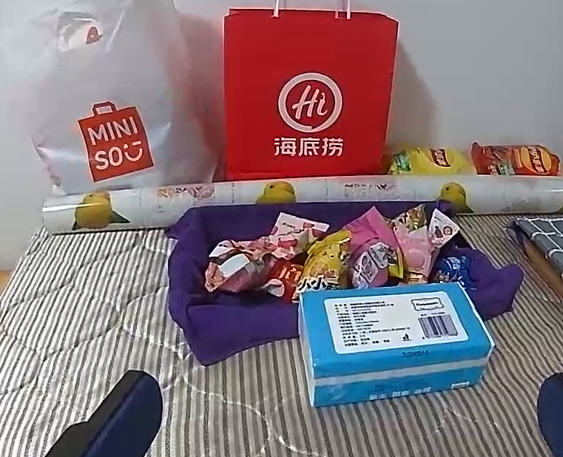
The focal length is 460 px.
Checking: how far is the red paper bag from my camera right now? Answer: 58.2 cm
